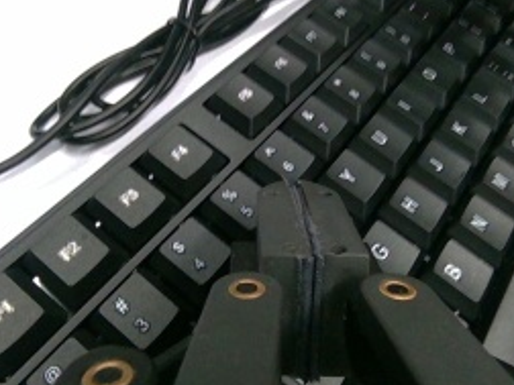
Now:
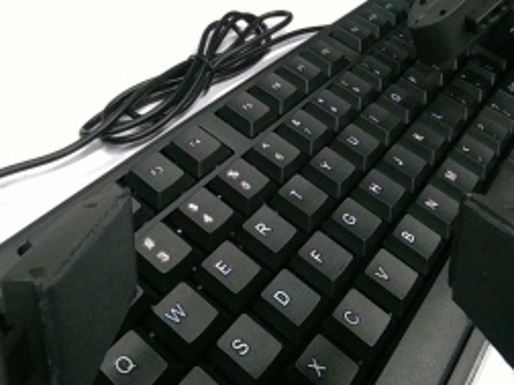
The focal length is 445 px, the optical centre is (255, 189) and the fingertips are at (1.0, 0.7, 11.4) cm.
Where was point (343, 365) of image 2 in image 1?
out of view
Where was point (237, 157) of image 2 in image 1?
[234, 168]
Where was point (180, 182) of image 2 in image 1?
[160, 210]
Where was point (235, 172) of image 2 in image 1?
[232, 192]
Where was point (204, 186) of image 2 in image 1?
[192, 214]
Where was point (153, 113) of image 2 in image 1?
[127, 100]
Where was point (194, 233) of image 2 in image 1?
[181, 283]
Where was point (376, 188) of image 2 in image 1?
[411, 205]
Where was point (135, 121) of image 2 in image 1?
[104, 113]
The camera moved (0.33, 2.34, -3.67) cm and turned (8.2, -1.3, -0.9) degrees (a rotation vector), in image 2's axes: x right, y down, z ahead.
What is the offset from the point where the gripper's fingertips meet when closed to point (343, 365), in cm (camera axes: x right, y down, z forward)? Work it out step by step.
Match in image 1: out of view, so can't triangulate
Estimated depth ~ 11.9 cm
Right of the camera = (x - centre x) * depth / focal length = (343 - 255) * 11.9 / 445 = 2.4 cm
Down from the camera = (y - centre y) * depth / focal length = (365 - 189) * 11.9 / 445 = 4.7 cm
Offset = (right, down, depth) - fingertips = (2.4, 4.7, 11.9) - (1.0, 0.7, 11.4) = (1.4, 4.0, 0.5) cm
If I closed now, would that point be between the fingertips? no
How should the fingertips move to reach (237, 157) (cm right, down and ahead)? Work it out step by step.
Match in image 1: (234, 168)
Lens distortion: small
Without the rotation = (234, 168) rotated by (-8.2, 1.3, 0.9) degrees = (244, 232)
Parallax in y = 232 - 157 = 75 px
Pixels from centre = 232 - 189 = 43 px
Depth = (focal length * move down - pixels from centre * move ahead) / parallax = (445 * 2.34 - 43 * (-3.67)) / 75 = (1041.3 - (-157.81)) / 75 = 1199.11 / 75 = 16.0 cm
Right of the camera = (x - centre x) * depth / focal length = (237 - 255) * 16.0 / 445 = -0.6 cm
Down from the camera = (y - centre y) * depth / focal length = (157 - 189) * 16.0 / 445 = -1.2 cm
Offset = (right, down, depth) - fingertips = (-0.6, -1.2, 16.0) - (1.0, 0.7, 11.4) = (-1.6, -1.9, 4.6) cm
If I closed now, would that point be between the fingertips? no
